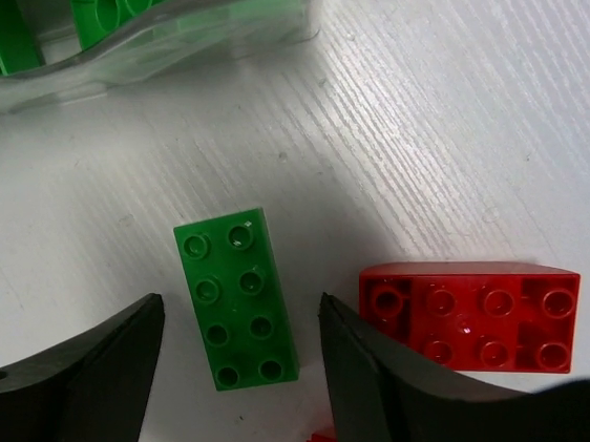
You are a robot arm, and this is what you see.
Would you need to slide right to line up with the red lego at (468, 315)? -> Yes.
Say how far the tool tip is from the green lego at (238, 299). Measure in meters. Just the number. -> 0.010
